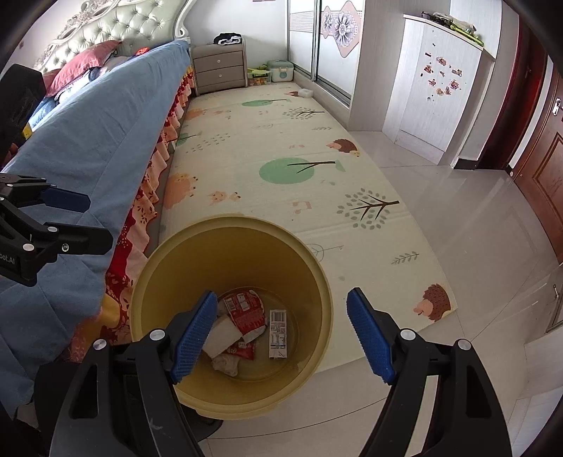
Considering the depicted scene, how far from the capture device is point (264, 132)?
965 mm

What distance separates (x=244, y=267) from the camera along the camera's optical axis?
443 millimetres

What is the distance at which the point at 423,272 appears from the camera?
0.56 metres

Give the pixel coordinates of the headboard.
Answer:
[105, 27]

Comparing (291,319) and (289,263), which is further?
(291,319)

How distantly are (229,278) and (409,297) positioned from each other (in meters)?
0.49

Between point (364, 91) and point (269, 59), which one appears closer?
point (364, 91)

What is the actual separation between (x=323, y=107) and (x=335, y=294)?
1.16 metres

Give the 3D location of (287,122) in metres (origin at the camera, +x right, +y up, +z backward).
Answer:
(0.038, 0.606, -1.032)

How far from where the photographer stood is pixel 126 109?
40.3cm

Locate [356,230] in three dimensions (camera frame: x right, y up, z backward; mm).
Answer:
(237, 20, -647)

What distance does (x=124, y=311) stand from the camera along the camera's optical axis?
28.0 centimetres

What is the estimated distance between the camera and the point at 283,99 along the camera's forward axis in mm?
1237

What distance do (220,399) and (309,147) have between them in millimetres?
933

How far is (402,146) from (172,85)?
122.9cm

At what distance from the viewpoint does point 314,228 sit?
25.64 inches

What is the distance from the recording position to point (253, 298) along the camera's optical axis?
18.25 inches

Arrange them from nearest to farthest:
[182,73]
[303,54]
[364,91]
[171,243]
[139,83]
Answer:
[171,243] → [139,83] → [364,91] → [182,73] → [303,54]
